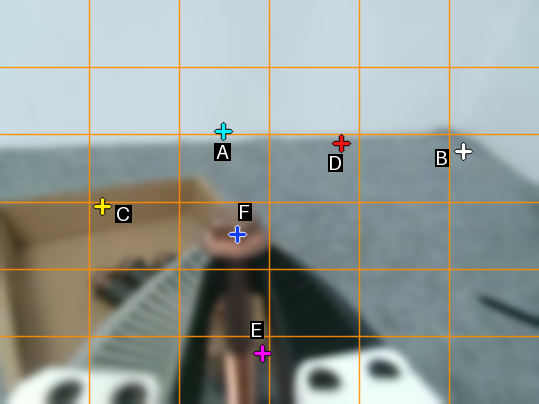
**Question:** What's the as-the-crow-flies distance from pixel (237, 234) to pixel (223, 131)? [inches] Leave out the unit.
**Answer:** 15.5

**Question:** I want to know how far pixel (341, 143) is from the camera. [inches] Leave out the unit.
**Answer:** 22.5

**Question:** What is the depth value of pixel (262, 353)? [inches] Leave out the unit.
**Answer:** 9.7

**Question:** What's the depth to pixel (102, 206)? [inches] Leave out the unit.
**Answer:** 12.0

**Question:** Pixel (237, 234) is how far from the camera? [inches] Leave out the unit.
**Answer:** 4.4

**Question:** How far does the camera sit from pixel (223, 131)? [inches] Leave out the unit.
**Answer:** 19.2

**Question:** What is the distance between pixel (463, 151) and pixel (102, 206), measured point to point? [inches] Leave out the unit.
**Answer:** 23.2

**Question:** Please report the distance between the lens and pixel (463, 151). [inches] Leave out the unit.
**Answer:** 25.7

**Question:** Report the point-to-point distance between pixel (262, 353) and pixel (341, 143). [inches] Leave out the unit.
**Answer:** 15.5

